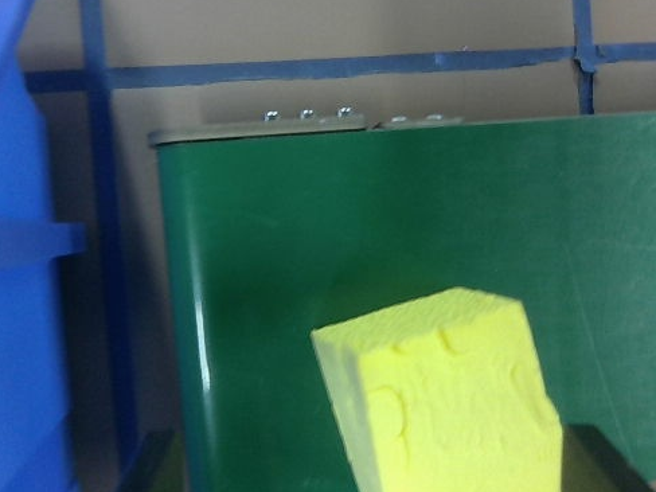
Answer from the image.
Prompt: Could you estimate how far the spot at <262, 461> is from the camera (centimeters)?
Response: 23.2

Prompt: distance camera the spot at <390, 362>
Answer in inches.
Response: 6.8

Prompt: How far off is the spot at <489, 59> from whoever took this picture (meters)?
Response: 0.310

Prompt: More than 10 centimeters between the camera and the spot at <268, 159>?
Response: Yes.

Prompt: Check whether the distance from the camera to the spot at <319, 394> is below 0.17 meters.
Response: No.

